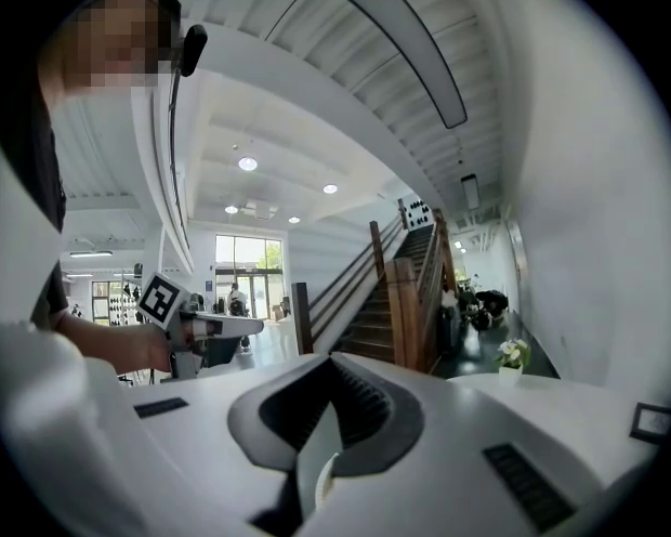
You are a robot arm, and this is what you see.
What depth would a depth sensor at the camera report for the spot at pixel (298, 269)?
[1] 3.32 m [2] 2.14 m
2

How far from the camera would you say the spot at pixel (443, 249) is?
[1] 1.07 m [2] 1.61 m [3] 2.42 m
3

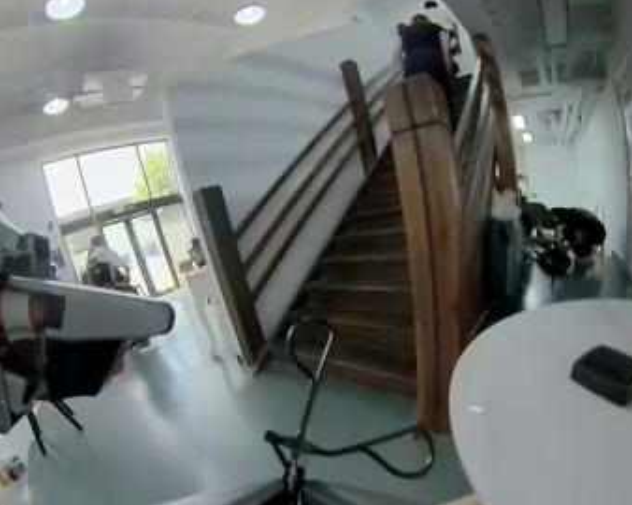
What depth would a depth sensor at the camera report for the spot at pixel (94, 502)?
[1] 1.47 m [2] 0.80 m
2

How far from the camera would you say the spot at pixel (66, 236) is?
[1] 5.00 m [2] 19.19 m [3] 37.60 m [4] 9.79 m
1

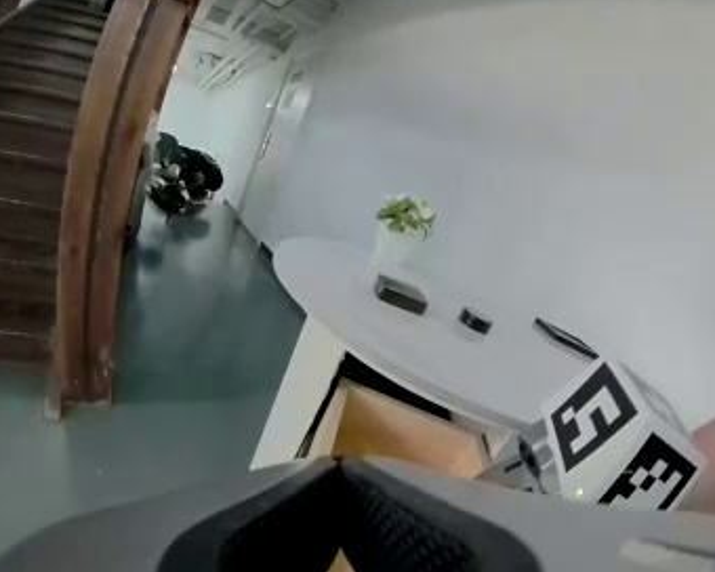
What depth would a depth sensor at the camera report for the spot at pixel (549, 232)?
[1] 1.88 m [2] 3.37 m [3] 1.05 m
3

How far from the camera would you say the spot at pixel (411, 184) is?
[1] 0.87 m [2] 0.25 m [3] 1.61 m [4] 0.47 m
3

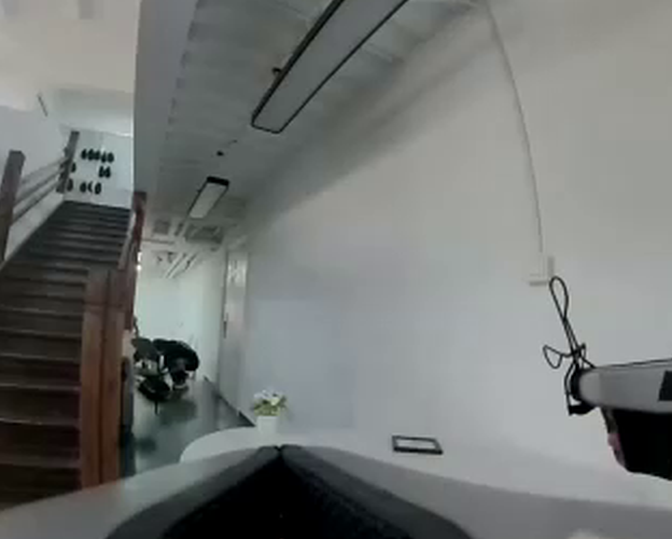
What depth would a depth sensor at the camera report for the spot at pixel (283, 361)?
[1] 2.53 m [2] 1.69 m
1

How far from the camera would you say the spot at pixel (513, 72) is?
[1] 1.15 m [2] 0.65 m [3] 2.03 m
1

